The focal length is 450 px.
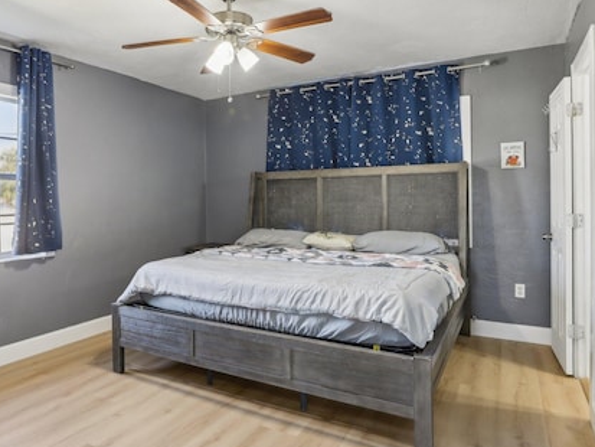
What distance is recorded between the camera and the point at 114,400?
2733 mm

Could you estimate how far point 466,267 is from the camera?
4084mm

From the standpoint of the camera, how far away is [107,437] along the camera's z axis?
2.32m

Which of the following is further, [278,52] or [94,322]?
[94,322]

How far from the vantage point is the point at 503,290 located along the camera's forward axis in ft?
13.6

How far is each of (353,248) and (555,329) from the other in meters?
1.60

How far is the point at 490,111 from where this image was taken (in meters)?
4.13

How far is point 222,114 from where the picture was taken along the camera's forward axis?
5275 millimetres

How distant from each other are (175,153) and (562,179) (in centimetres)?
358

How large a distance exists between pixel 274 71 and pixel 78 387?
3.17m

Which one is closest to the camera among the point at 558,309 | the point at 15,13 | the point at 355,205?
the point at 15,13

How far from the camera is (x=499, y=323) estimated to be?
419 cm

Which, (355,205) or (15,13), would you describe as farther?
(355,205)

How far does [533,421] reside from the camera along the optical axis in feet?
8.89

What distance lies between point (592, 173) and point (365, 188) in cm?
217

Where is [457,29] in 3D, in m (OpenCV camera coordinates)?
(1.16, -1.44, 3.44)

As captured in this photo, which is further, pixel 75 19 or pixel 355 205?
pixel 355 205

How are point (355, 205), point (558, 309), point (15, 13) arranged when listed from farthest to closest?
point (355, 205) → point (558, 309) → point (15, 13)

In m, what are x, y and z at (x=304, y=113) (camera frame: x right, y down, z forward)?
(0.06, -1.18, 4.78)

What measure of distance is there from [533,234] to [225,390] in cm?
283

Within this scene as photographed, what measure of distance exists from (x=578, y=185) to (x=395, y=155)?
1.67 meters

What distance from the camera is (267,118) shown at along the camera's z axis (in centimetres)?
501

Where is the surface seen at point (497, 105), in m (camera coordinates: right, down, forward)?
(1.70, -1.02, 4.10)
